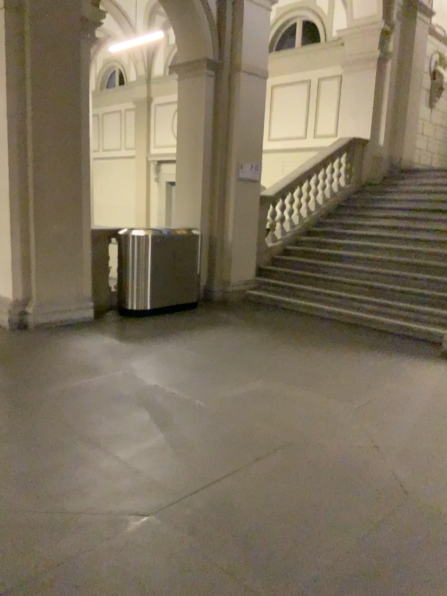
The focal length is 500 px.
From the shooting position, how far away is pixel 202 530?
82.8 inches

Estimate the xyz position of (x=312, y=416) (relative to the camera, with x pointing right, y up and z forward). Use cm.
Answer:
(59, -83, 330)

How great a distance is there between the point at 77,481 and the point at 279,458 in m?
1.07

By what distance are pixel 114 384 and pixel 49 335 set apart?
1.50 m

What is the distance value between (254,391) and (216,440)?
834 millimetres

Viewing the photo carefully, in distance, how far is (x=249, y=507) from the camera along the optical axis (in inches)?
89.4

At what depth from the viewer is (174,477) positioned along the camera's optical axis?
2.50 metres

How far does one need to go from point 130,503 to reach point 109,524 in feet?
0.54

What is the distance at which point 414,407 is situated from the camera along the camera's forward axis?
3.50 m

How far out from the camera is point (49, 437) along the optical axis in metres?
2.84

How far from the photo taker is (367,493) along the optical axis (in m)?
2.43

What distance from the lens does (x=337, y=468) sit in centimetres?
266

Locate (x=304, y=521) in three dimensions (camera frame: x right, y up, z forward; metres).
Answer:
(0.36, -1.01, 2.19)

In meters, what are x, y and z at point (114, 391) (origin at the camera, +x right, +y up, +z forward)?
(-0.78, -0.72, 3.56)

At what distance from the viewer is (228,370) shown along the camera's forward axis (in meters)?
4.12

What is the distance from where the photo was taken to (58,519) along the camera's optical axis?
7.00 ft

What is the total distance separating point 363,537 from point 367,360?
8.26ft
